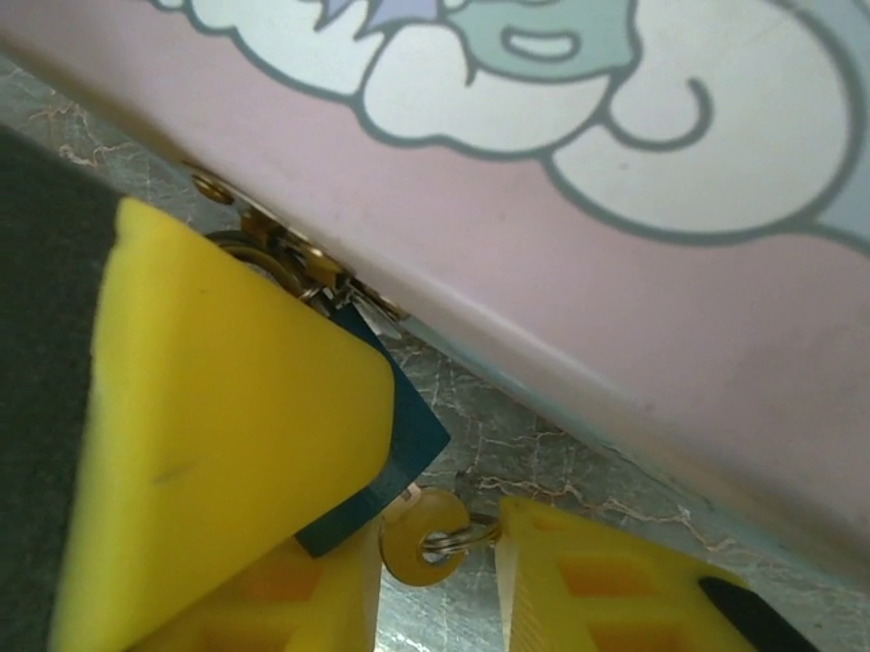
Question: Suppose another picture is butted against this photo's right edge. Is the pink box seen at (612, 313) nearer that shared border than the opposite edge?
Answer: yes

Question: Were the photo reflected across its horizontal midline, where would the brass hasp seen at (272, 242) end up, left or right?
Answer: left

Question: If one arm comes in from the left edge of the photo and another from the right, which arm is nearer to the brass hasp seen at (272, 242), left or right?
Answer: left

